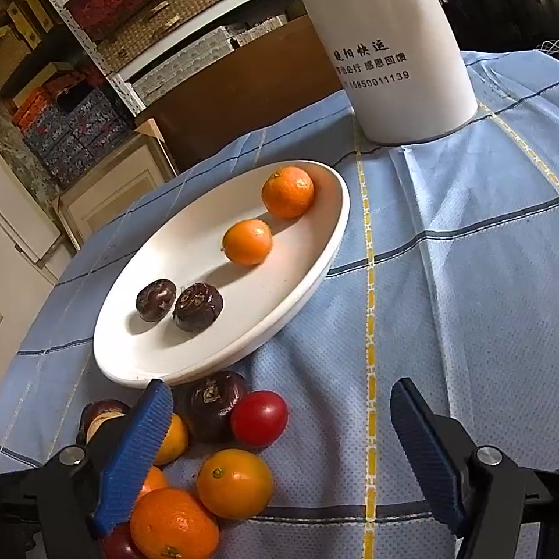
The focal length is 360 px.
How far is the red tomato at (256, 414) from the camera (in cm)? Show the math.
Real size ≈ 2.8 cm
Edges: (241, 399), (278, 437)
Size in the image = sqrt((278 - 241)^2 + (437 - 399)^2) = 53 px
Depth = focal length * real size / size in the image = 360 * 2.8 / 53 = 19.0 cm
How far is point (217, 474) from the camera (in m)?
0.14
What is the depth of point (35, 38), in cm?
91.4
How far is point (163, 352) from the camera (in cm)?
27.3
